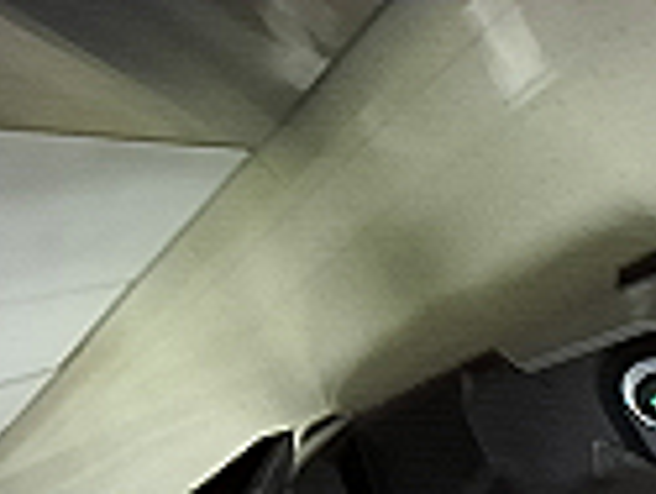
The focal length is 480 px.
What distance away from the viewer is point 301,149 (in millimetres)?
896

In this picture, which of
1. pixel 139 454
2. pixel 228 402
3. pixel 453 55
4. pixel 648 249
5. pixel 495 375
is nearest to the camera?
pixel 495 375

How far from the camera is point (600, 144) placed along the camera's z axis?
60.8 cm

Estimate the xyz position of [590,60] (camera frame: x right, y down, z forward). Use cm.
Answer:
(35.2, -25.1, 60.7)

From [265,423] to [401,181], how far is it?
616 millimetres

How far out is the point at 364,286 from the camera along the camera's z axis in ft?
2.793

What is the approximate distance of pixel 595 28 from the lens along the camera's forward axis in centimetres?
59.9

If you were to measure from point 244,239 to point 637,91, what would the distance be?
2.457 ft

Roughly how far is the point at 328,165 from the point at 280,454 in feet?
2.479

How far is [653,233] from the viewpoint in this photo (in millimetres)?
574

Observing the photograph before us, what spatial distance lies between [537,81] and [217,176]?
621 mm

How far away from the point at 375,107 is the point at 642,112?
1.300 feet

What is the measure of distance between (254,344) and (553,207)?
2.202 ft

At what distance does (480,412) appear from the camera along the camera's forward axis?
1.479 ft

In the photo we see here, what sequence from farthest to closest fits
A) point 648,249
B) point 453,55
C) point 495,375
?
point 453,55, point 648,249, point 495,375

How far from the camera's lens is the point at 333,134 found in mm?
852

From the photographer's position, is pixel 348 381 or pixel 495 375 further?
pixel 348 381

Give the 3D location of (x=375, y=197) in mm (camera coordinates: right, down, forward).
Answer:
(83, -87, 817)

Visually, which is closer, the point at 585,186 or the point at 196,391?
the point at 585,186

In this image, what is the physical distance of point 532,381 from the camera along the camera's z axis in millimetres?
416

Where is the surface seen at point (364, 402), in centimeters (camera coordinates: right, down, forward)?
(7.0, 28.8, 87.9)

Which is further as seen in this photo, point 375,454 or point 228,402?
point 228,402

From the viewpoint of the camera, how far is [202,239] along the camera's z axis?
1108 millimetres
